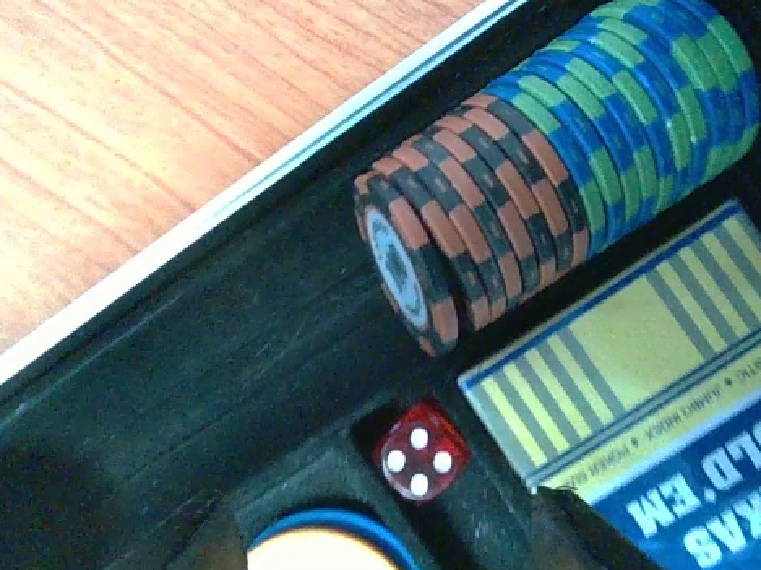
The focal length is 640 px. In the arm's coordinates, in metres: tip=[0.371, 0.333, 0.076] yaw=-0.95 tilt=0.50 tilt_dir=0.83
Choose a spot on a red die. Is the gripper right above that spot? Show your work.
Red die: at (421, 453)
Where the gripper would land: (407, 464)
Gap right in the image ≈ 0.003 m
Gap up in the image ≈ 0.002 m
Image right, in the arm's axes = (cos(yaw), sin(yaw)) = (cos(-0.95), sin(-0.95)) = (0.582, -0.813)
Image up, in the arm's axes = (-sin(yaw), cos(yaw)) = (0.813, 0.582)
Move = gap right * image right + gap up * image up = 0.003 * (0.582, -0.813) + 0.002 * (0.813, 0.582) = (0.003, -0.001) m
New position = tip + move = (0.371, 0.333) + (0.003, -0.001) = (0.374, 0.332) m
Length of the move = sqrt(0.003^2 + (-0.001)^2) = 0.003 m
Lined up (within 0.02 m)? 0.003 < 0.02, so yes
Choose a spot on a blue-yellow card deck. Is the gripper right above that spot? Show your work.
Blue-yellow card deck: at (692, 397)
Where the gripper would land: (407, 464)
Gap right in the image ≈ 0.055 m
Gap up in the image ≈ 0.016 m
Image right, in the arm's axes = (cos(yaw), sin(yaw)) = (cos(-0.95), sin(-0.95)) = (0.582, -0.813)
Image up, in the arm's axes = (-sin(yaw), cos(yaw)) = (0.813, 0.582)
Move = gap right * image right + gap up * image up = 0.055 * (0.582, -0.813) + 0.016 * (0.813, 0.582) = (0.045, -0.035) m
New position = tip + move = (0.371, 0.333) + (0.045, -0.035) = (0.416, 0.298) m
Length of the move = sqrt(0.045^2 + (-0.035)^2) = 0.057 m
Lined up (within 0.02 m)? 0.057 >= 0.02, so no
